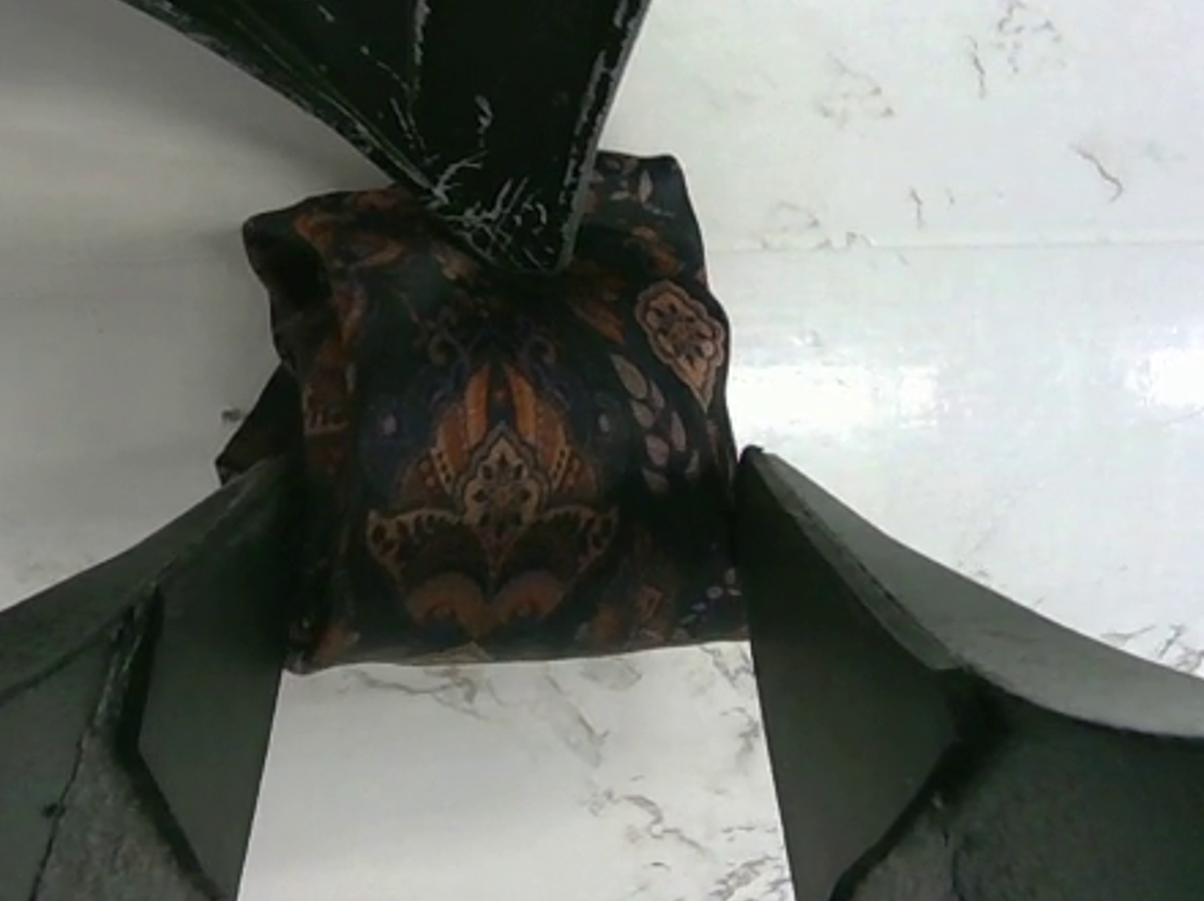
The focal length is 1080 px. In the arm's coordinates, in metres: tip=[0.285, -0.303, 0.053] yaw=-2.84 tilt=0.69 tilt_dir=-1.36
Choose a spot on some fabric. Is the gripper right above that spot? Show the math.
Fabric: at (514, 440)
Going straight down, the gripper lands at: (515, 481)
Offset right in the image ~ 0.000 m
Offset up in the image ~ 0.009 m
Image right, in the arm's axes = (cos(yaw), sin(yaw)) = (cos(-2.84), sin(-2.84)) = (-0.955, -0.297)
Image up, in the arm's axes = (-sin(yaw), cos(yaw)) = (0.297, -0.955)
Move = offset right * image right + offset up * image up = 0.000 * (-0.955, -0.297) + 0.009 * (0.297, -0.955) = (0.003, -0.009) m
Target = tip + move = (0.285, -0.303) + (0.003, -0.009) = (0.288, -0.312) m
Distance to move = sqrt(0.003**2 + (-0.009)**2) = 0.009 m
Lined up (within 0.02 m)? 0.009 < 0.02, so yes
